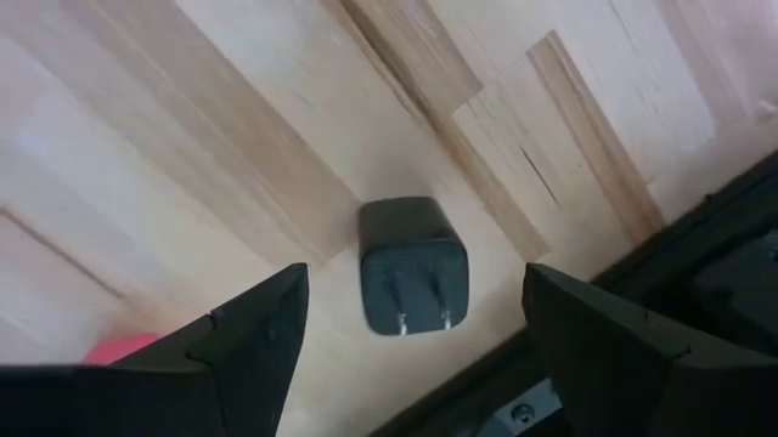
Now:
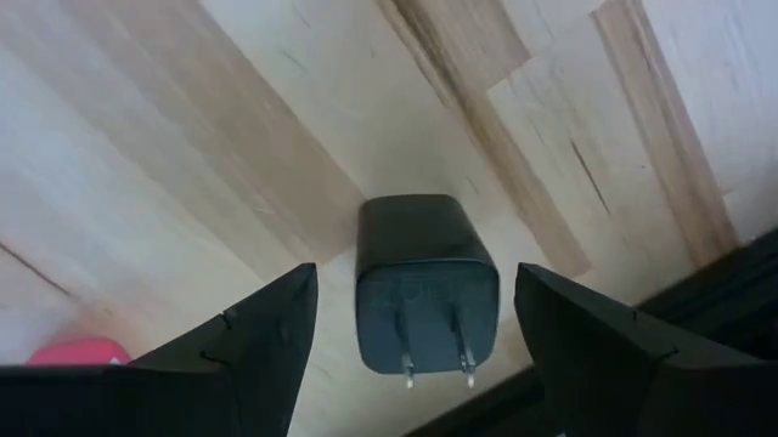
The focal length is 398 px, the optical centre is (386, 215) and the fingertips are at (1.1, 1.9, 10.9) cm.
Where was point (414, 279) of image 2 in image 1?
[402, 257]
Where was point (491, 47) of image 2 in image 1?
[452, 81]
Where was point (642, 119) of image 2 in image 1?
[575, 129]
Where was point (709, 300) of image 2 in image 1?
[646, 271]
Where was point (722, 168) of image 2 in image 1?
[643, 163]
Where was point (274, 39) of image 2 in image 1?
[286, 84]
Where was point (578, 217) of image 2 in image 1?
[533, 208]
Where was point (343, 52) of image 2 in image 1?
[338, 90]
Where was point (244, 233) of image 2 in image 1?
[264, 235]
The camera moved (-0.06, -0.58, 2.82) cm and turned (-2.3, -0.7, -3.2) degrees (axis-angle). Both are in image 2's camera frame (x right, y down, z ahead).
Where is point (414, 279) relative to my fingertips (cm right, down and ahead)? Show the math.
Match in image 1: (402, 257)
Lens distortion: small
With the camera's turn undone = (402, 257) rotated by (2.3, 0.7, 3.2) degrees = (405, 242)
Disparity in y = 242 − 279 = -37 px
Pixels from centre = 242 − 215 = 27 px
Depth = (focal length × move down − pixels from centre × move ahead) / disparity = (398 × (-0.58) − 27 × 2.82) / (-37) = (-230.84 − 76.14) / (-37) = -306.98 / (-37) = 8.3 cm
Right of the camera = (x − centre x) × depth / focal length = (414 − 386) × 8.3 / 398 = 0.6 cm
Down from the camera = (y − centre y) × depth / focal length = (279 − 215) × 8.3 / 398 = 1.3 cm
From the fingertips = (right, down, depth) − fingertips = (0.6, 1.3, 8.3) − (1.1, 1.9, 10.9) = (-0.5, -0.6, -2.6) cm
Between the fingers? maybe
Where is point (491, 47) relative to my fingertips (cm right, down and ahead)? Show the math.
Match in image 1: (452, 81)
Lens distortion: small
With the camera's turn undone = (452, 81) rotated by (2.3, 0.7, 3.2) degrees = (466, 67)
Disparity in x = 466 − 491 = -25 px
Pixels from centre = 466 − 386 = 80 px
Depth = (focal length × move right − pixels from centre × move ahead) / disparity = (398 × (-0.06) − 80 × 2.82) / (-25) = (-23.88 − 225.6) / (-25) = -249.48 / (-25) = 10.0 cm
Right of the camera = (x − centre x) × depth / focal length = (491 − 386) × 10.0 / 398 = 2.6 cm
Down from the camera = (y − centre y) × depth / focal length = (47 − 215) × 10.0 / 398 = -4.2 cm
From the fingertips = (right, down, depth) − fingertips = (2.6, -4.2, 10.0) − (1.1, 1.9, 10.9) = (1.5, -6.1, -0.9) cm
Between the fingers? no
